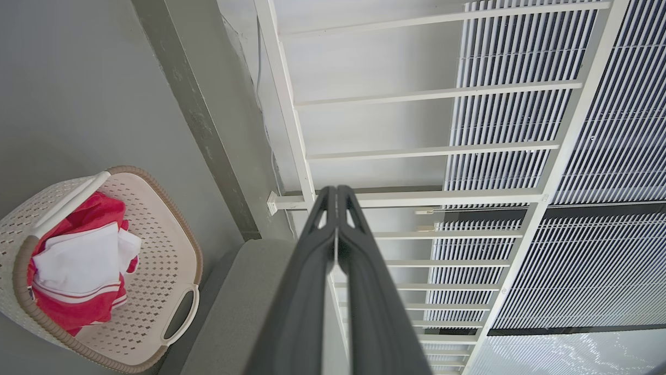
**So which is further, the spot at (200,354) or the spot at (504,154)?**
spot at (504,154)

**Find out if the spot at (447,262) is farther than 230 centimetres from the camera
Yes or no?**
No.

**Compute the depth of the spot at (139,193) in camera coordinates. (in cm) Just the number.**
42.7

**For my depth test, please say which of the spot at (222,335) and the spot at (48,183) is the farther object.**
spot at (222,335)

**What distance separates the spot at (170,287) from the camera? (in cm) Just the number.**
50.2

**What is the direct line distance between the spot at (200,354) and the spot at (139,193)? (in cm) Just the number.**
34.7

